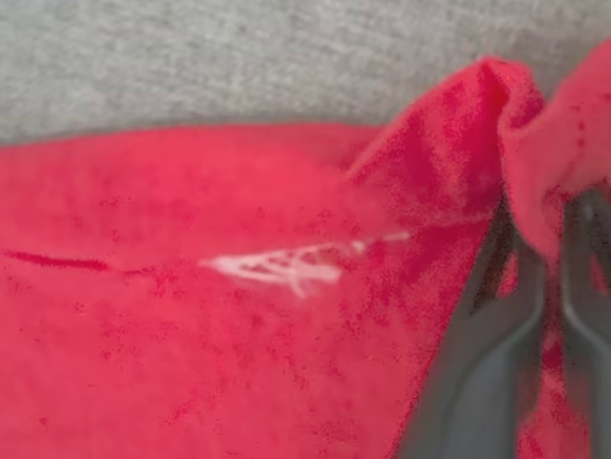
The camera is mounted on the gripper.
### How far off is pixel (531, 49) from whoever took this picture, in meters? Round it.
0.09 meters

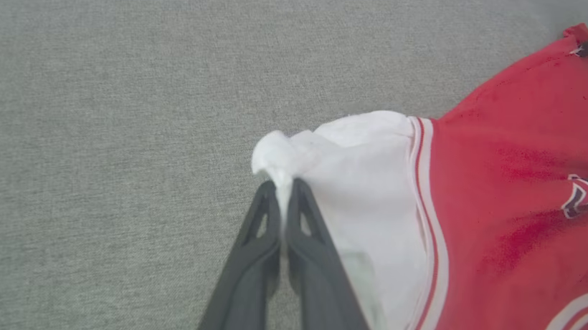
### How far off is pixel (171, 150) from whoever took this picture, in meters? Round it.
0.20 meters

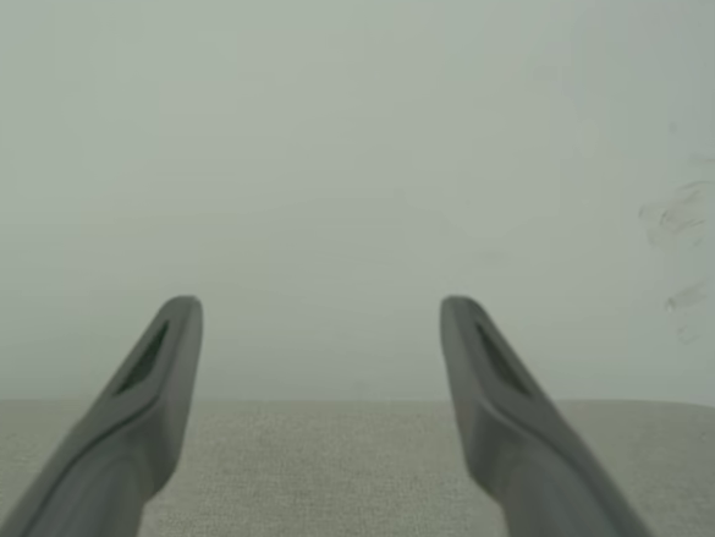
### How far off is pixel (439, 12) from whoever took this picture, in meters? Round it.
0.57 meters

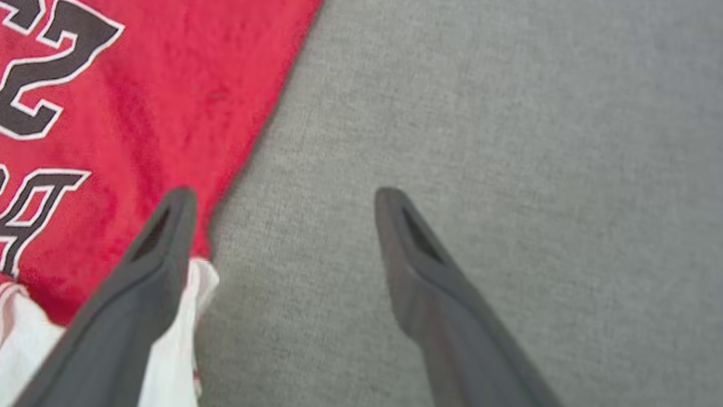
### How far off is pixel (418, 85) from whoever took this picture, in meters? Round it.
0.23 meters

